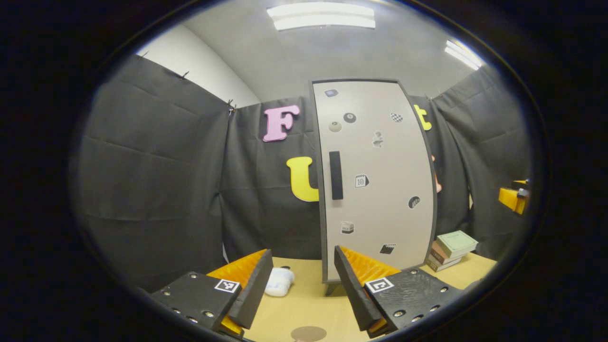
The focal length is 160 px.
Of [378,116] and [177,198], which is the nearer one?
[378,116]

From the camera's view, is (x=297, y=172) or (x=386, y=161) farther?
(x=297, y=172)

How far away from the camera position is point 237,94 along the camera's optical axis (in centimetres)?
202.9

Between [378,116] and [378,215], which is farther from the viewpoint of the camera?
[378,116]

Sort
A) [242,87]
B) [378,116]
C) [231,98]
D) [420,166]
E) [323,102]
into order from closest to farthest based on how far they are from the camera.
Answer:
[420,166], [378,116], [323,102], [231,98], [242,87]

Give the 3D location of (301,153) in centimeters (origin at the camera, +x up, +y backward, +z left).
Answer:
(14.9, -103.1, 1.6)

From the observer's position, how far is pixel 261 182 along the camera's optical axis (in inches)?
40.23

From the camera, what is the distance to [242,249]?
95.5 cm

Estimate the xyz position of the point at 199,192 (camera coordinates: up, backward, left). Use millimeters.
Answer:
(-150, -849, 709)

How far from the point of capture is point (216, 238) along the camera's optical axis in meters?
0.876

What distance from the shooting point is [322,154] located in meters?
0.457

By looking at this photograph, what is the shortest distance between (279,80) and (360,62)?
4.857 ft

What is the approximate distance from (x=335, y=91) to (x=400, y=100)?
25.3cm

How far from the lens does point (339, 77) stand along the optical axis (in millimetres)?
514

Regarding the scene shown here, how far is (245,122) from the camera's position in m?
1.194

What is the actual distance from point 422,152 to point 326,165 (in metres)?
0.320

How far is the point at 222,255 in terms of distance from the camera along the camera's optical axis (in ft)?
2.800

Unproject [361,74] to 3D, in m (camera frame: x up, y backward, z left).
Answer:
(1.922, -1.954, -0.989)

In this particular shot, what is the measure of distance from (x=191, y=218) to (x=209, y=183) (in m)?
0.333

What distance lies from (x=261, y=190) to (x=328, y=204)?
27.01 inches

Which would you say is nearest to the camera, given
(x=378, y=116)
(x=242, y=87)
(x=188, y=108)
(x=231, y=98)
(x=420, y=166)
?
(x=420, y=166)

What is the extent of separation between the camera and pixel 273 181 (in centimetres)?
101.0

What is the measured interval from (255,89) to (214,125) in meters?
2.047
